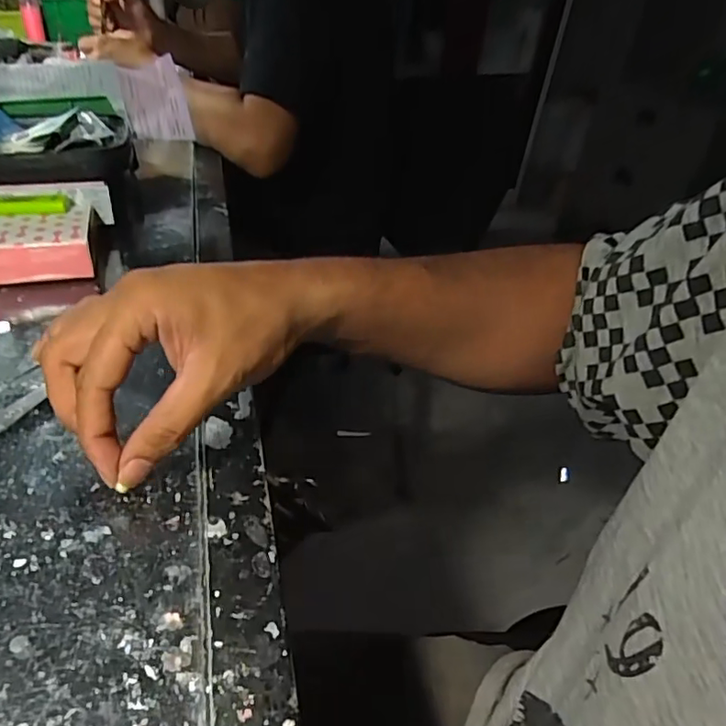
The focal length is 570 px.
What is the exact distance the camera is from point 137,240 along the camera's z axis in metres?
0.507

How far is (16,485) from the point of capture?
0.257 m

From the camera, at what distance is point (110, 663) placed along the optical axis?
0.637ft

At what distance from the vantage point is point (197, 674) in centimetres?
19.9

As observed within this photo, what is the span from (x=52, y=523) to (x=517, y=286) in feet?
0.946

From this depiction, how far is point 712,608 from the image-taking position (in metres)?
0.191

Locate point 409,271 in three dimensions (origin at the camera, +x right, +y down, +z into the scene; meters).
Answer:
(0.021, -0.047, 0.330)

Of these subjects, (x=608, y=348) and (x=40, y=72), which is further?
(x=40, y=72)

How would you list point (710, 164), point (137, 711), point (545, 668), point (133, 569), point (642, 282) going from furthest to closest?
1. point (710, 164)
2. point (642, 282)
3. point (545, 668)
4. point (133, 569)
5. point (137, 711)

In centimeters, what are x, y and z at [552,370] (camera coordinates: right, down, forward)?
(11.5, 0.9, 38.9)

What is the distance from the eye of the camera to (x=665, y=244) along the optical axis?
1.030ft

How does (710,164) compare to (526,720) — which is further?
(710,164)

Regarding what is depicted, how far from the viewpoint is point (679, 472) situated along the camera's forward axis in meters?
0.258

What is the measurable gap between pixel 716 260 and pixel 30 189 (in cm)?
47.0

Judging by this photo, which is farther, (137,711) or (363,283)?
(363,283)

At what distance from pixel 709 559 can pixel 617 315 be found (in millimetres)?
165

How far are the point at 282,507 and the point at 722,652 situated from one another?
0.298m

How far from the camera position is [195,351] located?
0.824 ft

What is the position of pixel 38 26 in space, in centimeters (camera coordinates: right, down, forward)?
(-74.5, -74.9, 127.2)

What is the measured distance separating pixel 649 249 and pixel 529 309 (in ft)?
0.224

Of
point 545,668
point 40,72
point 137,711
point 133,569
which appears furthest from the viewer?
point 40,72

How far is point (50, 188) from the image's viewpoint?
0.455 meters

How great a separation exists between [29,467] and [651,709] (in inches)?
11.23
